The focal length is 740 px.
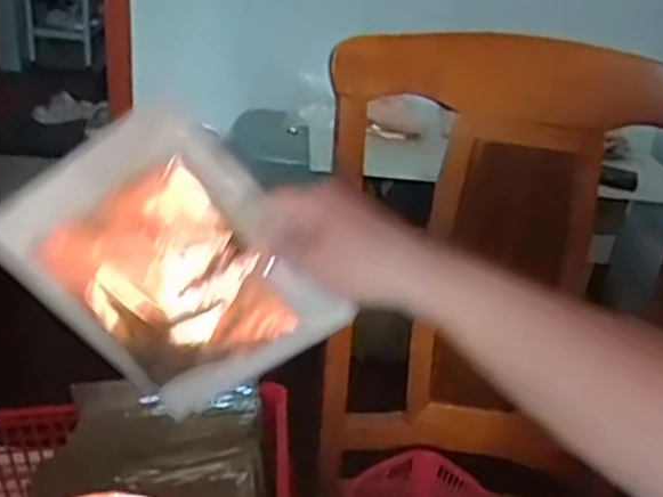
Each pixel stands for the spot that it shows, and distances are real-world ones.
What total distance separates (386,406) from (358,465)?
84mm

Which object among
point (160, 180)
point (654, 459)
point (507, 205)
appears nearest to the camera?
point (654, 459)

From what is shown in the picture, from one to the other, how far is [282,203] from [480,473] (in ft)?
2.019

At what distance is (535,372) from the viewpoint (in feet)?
1.378

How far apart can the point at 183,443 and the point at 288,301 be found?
1.234 feet

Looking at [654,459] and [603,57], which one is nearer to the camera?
[654,459]

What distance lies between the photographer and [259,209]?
46.4cm

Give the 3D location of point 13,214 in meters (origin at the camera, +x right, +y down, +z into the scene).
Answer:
(-0.211, -0.022, 0.489)

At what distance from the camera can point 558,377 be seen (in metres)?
0.415

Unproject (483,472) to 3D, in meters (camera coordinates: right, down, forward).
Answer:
(0.193, 0.285, 0.936)

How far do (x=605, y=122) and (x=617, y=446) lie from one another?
515 millimetres

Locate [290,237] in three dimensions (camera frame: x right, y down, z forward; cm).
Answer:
(-2.6, -0.7, 46.9)

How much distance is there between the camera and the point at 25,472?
2.977 ft

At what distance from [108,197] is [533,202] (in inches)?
27.14

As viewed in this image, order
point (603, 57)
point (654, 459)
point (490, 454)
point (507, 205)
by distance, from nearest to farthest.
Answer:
point (654, 459) < point (603, 57) < point (490, 454) < point (507, 205)

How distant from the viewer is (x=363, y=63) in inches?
31.03

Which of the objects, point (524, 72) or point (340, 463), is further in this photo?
point (340, 463)

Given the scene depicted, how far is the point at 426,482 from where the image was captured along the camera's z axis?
0.900m

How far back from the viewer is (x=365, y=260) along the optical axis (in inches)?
17.52

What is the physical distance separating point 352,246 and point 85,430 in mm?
529

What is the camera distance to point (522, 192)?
1.003 m

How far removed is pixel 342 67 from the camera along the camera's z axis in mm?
797

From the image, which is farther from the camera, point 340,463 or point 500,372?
point 340,463
